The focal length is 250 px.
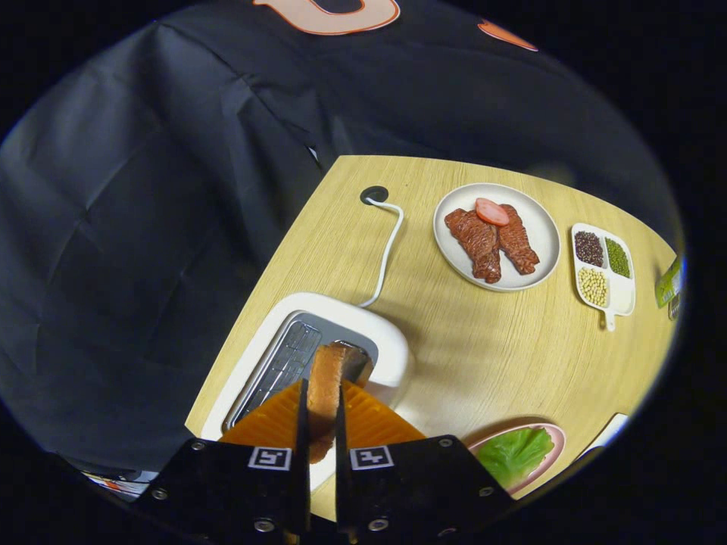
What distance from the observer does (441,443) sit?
6.5cm

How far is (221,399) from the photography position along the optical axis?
173 mm

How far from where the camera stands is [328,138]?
774 mm

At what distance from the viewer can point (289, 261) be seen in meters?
0.454

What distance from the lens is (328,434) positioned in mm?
92

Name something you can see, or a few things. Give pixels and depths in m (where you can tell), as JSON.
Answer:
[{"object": "greens", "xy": [513, 453]}, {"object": "slice", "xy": [327, 393], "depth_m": 0.106}, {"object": "pink plate", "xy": [554, 453]}, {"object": "white plate", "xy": [539, 242]}, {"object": "white cord", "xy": [388, 250]}]

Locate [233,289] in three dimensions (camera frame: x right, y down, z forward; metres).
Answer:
(-0.442, 0.065, 0.766)

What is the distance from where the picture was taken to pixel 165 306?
0.553m

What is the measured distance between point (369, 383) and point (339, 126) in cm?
91.5

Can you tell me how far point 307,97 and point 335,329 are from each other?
848 millimetres

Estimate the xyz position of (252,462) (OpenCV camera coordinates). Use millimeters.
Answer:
(-31, 67, 49)

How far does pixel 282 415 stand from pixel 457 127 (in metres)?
0.707

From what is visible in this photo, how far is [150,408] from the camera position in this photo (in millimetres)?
488

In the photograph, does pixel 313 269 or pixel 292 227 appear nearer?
pixel 313 269

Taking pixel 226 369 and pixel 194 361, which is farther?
pixel 194 361

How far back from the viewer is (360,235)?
438 millimetres

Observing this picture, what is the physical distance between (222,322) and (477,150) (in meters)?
1.000

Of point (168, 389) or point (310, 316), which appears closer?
point (310, 316)
